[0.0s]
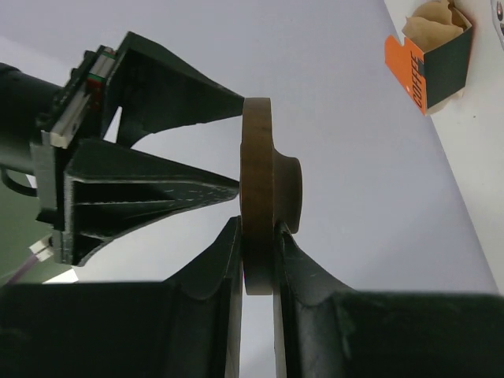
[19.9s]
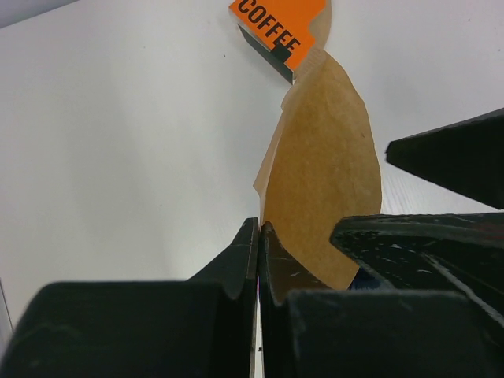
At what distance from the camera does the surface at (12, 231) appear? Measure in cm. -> 47
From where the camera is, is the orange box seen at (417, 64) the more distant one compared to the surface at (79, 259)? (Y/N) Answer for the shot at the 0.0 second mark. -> Y
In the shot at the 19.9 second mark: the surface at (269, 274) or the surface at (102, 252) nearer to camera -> surface at (269, 274)
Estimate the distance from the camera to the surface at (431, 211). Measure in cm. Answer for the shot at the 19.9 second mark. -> 43
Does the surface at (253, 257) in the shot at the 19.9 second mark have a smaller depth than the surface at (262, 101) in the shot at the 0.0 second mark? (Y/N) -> Y
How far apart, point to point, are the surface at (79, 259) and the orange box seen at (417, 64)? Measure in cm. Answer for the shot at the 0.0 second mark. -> 42
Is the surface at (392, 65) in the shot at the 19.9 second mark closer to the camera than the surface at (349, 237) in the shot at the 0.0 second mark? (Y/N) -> Y
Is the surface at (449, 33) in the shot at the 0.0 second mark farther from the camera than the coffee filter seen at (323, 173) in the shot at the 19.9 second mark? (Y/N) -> Y
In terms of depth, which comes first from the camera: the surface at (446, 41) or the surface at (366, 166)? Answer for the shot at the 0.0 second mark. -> surface at (446, 41)
